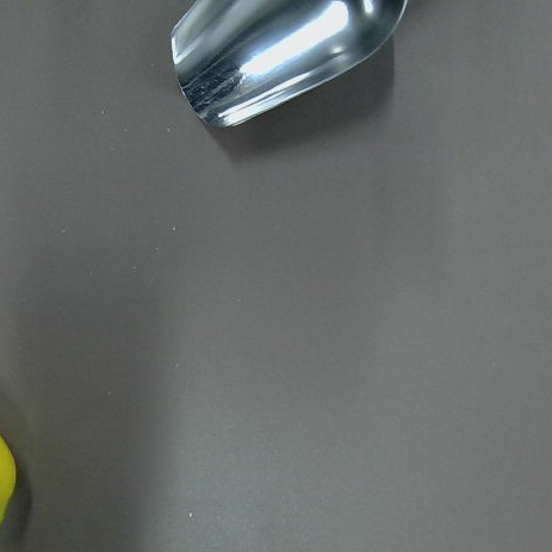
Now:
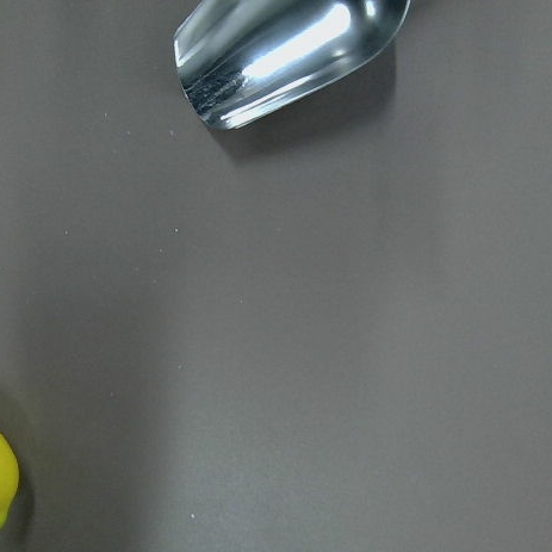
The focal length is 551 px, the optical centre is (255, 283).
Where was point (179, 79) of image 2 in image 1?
[176, 76]
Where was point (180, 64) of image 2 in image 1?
[177, 62]
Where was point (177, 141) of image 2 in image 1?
[174, 139]
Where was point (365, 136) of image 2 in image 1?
[363, 134]
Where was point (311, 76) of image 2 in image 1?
[309, 74]
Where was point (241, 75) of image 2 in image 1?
[238, 72]
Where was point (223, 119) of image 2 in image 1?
[220, 117]
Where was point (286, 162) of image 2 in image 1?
[284, 160]
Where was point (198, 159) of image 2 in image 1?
[196, 157]
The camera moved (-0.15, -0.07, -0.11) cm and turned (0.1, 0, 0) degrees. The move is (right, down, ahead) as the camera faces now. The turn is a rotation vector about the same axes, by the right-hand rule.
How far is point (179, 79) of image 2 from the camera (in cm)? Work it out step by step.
Same point in image 1: (176, 76)
Lens distortion: small
Corrected for the turn = (176, 76) rotated by (-0.1, 0, 0) degrees = (176, 77)
Shift in x = 176 - 179 = -3 px, too small to triangulate
Estimated depth: about 35.0 cm
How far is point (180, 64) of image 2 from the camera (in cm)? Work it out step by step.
Same point in image 1: (177, 62)
Lens distortion: small
Corrected for the turn = (177, 62) rotated by (-0.1, 0, 0) degrees = (177, 63)
Shift in x = 177 - 180 = -3 px, too small to triangulate
Estimated depth: about 33.4 cm
